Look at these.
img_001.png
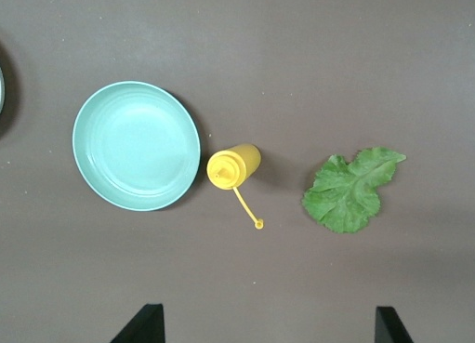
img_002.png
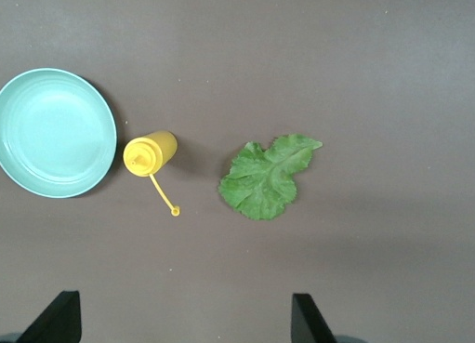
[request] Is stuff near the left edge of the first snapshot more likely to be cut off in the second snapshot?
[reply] yes
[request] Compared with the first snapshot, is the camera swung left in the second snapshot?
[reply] no
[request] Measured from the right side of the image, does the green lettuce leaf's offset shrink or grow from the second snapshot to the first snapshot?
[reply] shrink
